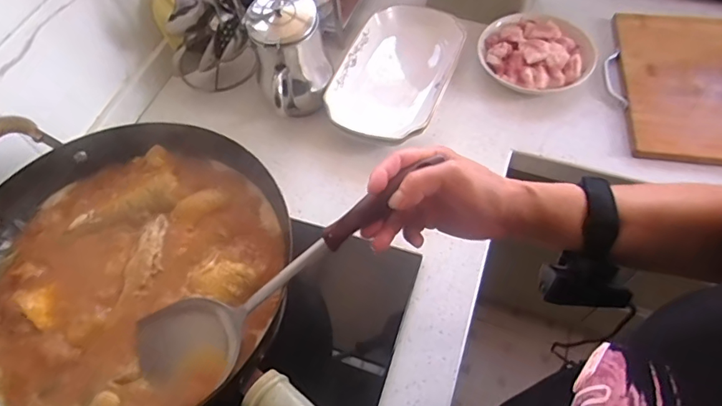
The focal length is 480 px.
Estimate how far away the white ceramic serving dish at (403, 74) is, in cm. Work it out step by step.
Edges: (428, 7), (363, 137)
True span ≈ 22.7 cm
Span in the image = √((428 − 363)² + (137 − 7)²) = 145 px
Depth = focal length × true span ÷ span in the image = 480 × 22.7 ÷ 145 = 75.1 cm
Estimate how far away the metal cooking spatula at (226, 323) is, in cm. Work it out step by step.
Edges: (136, 339), (445, 161)
True span ≈ 31.4 cm
Span in the image = √((445 − 136)² + (339 − 161)²) = 357 px
Depth = focal length × true span ÷ span in the image = 480 × 31.4 ÷ 357 = 42.2 cm
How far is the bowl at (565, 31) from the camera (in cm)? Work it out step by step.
Edges: (477, 53), (597, 54)
True span ≈ 18.8 cm
Span in the image = √((597 − 477)² + (54 − 53)²) = 120 px
Depth = focal length × true span ÷ span in the image = 480 × 18.8 ÷ 120 = 75.2 cm
